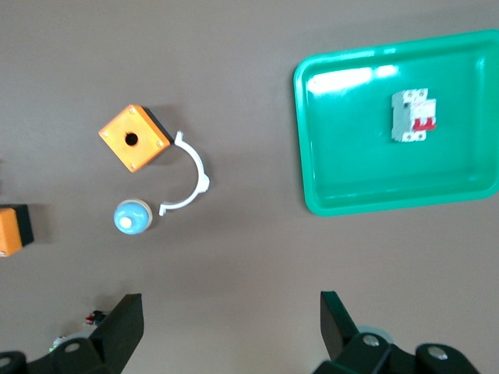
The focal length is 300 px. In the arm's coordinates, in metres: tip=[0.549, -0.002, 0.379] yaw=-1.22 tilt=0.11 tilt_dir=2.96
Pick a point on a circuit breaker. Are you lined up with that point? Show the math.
Circuit breaker: pixel (415, 111)
Spot straight below the gripper: (254, 177)
Gap right in the image ≈ 0.240 m
Gap up in the image ≈ 0.110 m
Image right, in the arm's axes = (cos(yaw), sin(yaw)) = (cos(-1.22), sin(-1.22)) = (0.344, -0.939)
Image up, in the arm's axes = (-sin(yaw), cos(yaw)) = (0.939, 0.344)
Move = gap right × image right + gap up × image up = 0.240 × (0.344, -0.939) + 0.110 × (0.939, 0.344) = (0.186, -0.188) m
New position = tip + move = (0.549, -0.002) + (0.186, -0.188) = (0.735, -0.190) m
Length of the move = √(0.186² + (-0.188)²) = 0.264 m
Lined up (within 0.02 m)? 0.264 ≥ 0.02, so no
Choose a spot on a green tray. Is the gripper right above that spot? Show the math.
Green tray: pixel (357, 171)
Spot straight below the gripper: (254, 177)
Gap right in the image ≈ 0.182 m
Gap up in the image ≈ 0.010 m
Image right, in the arm's axes = (cos(yaw), sin(yaw)) = (cos(-1.22), sin(-1.22)) = (0.344, -0.939)
Image up, in the arm's axes = (-sin(yaw), cos(yaw)) = (0.939, 0.344)
Move = gap right × image right + gap up × image up = 0.182 × (0.344, -0.939) + 0.010 × (0.939, 0.344) = (0.072, -0.167) m
New position = tip + move = (0.549, -0.002) + (0.072, -0.167) = (0.621, -0.169) m
Length of the move = √(0.072² + (-0.167)²) = 0.182 m
Lined up (within 0.02 m)? 0.182 ≥ 0.02, so no
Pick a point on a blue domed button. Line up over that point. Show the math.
Blue domed button: pixel (132, 214)
Spot straight below the gripper: (254, 177)
Gap right in the image ≈ -0.210 m
Gap up in the image ≈ -0.058 m
Image right, in the arm's axes = (cos(yaw), sin(yaw)) = (cos(-1.22), sin(-1.22)) = (0.344, -0.939)
Image up, in the arm's axes = (-sin(yaw), cos(yaw)) = (0.939, 0.344)
Move = gap right × image right + gap up × image up = -0.210 × (0.344, -0.939) + (-0.058) × (0.939, 0.344) = (-0.127, 0.177) m
New position = tip + move = (0.549, -0.002) + (-0.127, 0.177) = (0.422, 0.175) m
Length of the move = √((-0.127)² + 0.177²) = 0.218 m
Lined up before the move (within 0.02 m)? 0.218 ≥ 0.02, so no
